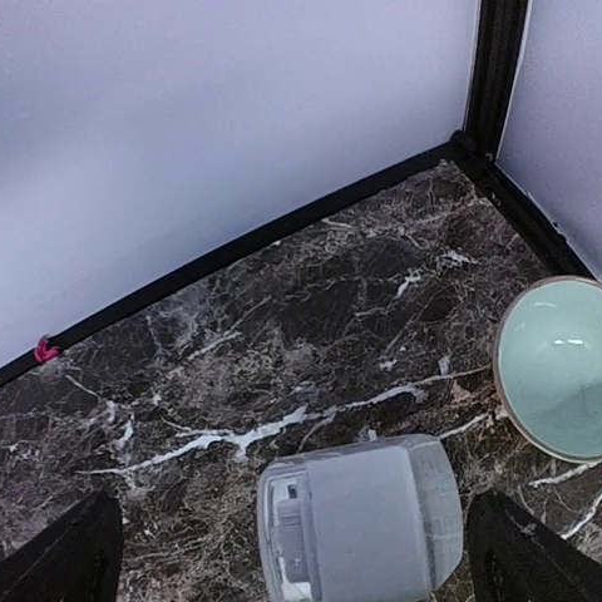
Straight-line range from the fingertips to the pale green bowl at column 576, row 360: 9.8 in.
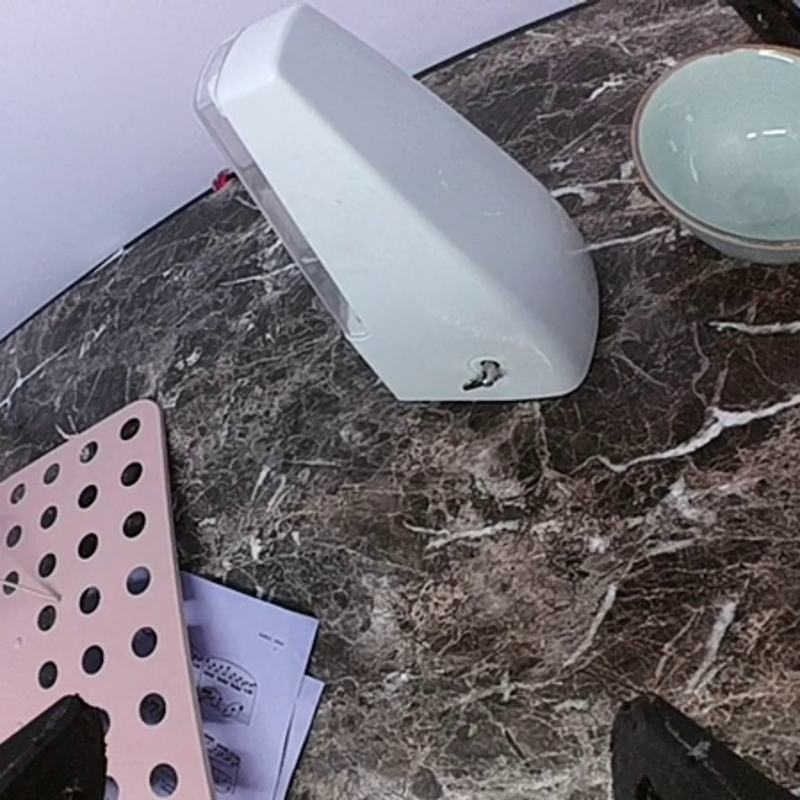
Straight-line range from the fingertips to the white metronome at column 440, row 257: 6.3 in.
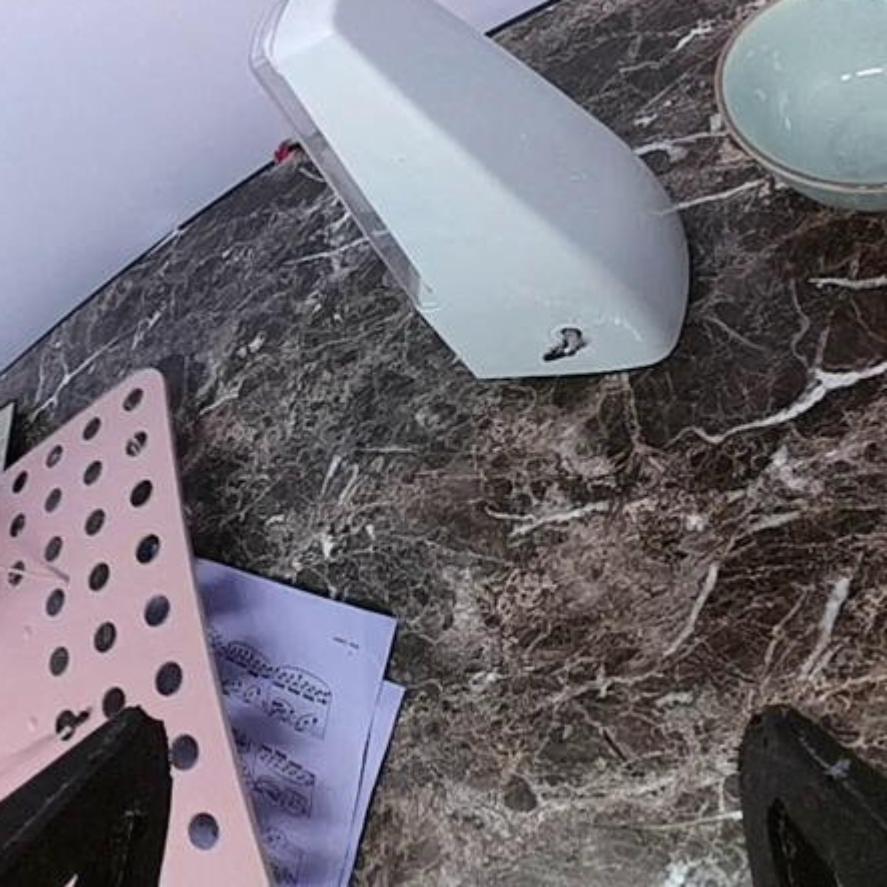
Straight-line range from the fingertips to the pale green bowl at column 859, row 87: 12.1 in.
